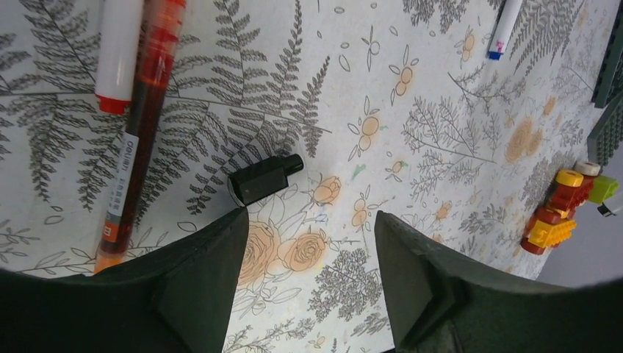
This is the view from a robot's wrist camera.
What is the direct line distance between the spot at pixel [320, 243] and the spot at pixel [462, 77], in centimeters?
14.8
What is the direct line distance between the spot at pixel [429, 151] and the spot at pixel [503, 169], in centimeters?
13.8
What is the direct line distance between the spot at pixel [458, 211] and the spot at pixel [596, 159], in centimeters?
35.8
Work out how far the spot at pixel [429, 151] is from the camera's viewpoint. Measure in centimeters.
22.5
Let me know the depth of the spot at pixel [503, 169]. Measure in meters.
0.312
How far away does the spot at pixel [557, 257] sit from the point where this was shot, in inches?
24.0
